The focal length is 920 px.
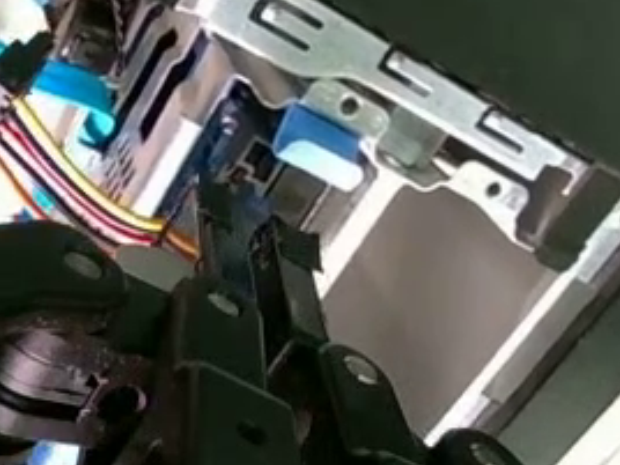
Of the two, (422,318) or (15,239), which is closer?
(15,239)

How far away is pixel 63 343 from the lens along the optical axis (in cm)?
10.3

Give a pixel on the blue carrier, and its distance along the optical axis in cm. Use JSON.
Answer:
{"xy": [292, 144], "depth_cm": 16.9}

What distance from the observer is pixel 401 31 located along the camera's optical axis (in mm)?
154

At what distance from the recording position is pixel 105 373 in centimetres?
10.8

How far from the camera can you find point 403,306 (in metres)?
0.274

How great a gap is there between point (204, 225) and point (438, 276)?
124mm

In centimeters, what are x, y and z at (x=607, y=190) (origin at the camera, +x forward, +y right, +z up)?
(18.2, 5.6, 0.7)

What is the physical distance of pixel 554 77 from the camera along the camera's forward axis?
16.5 centimetres

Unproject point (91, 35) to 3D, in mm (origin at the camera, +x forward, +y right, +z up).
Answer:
(272, -65, 58)

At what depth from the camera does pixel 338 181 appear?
0.578ft

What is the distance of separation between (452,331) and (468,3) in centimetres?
10.8

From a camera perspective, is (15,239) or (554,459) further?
(554,459)

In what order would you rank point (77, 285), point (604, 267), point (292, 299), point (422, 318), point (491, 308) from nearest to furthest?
point (77, 285) < point (292, 299) < point (604, 267) < point (491, 308) < point (422, 318)

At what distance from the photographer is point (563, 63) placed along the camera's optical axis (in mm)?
164

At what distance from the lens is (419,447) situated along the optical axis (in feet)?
0.396

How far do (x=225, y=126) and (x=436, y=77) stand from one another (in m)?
0.042
